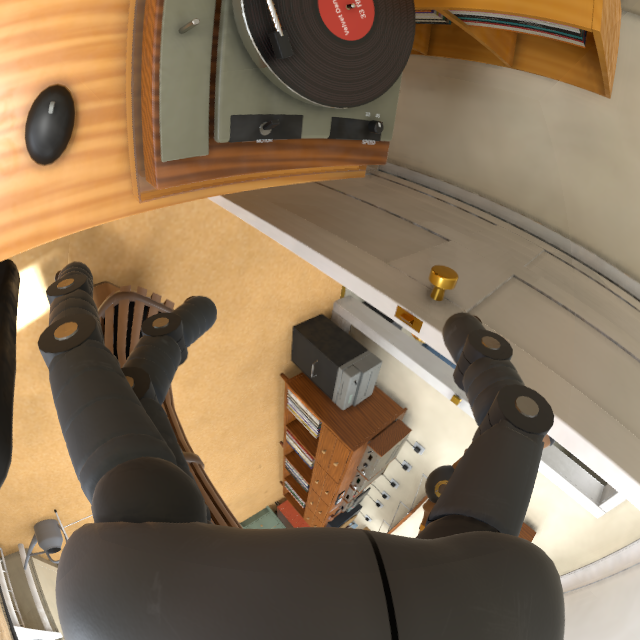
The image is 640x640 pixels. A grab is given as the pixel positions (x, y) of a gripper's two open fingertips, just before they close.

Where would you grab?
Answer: [[19, 125], [82, 126]]

